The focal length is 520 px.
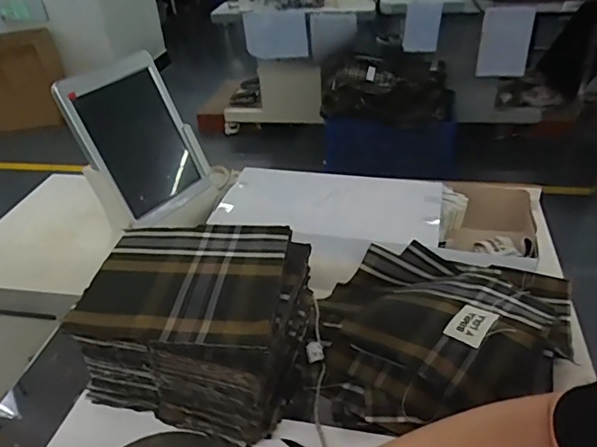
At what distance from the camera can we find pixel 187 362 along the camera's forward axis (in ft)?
1.327

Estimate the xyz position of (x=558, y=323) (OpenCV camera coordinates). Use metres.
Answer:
(0.281, 0.108, 0.563)

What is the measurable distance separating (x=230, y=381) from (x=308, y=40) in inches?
90.09

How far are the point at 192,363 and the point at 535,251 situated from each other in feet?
1.481

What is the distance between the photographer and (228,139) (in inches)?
114.17

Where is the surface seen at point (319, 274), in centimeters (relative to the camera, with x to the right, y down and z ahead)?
(2.6, 6.5, 65.4)

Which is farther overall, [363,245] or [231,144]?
[231,144]

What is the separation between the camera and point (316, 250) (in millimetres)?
660

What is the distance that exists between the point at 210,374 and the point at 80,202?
1.761 feet

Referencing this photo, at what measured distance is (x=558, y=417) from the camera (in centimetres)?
38.2

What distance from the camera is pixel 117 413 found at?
0.473 m

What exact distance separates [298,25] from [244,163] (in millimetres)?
745

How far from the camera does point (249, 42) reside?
2.508 metres

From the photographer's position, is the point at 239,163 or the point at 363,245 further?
the point at 239,163

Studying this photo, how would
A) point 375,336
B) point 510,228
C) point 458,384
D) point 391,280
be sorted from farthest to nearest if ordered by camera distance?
point 510,228 > point 391,280 > point 375,336 > point 458,384

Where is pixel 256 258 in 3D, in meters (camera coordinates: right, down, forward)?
(-0.038, 0.032, 0.474)

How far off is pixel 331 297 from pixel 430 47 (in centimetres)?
212.8

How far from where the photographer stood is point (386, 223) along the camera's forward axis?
780 mm

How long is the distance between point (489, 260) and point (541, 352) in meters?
0.163

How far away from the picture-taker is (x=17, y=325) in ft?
1.990

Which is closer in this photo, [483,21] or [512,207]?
[512,207]

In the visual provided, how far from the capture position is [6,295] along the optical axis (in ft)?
2.138

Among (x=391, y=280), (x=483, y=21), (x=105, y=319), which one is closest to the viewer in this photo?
(x=105, y=319)
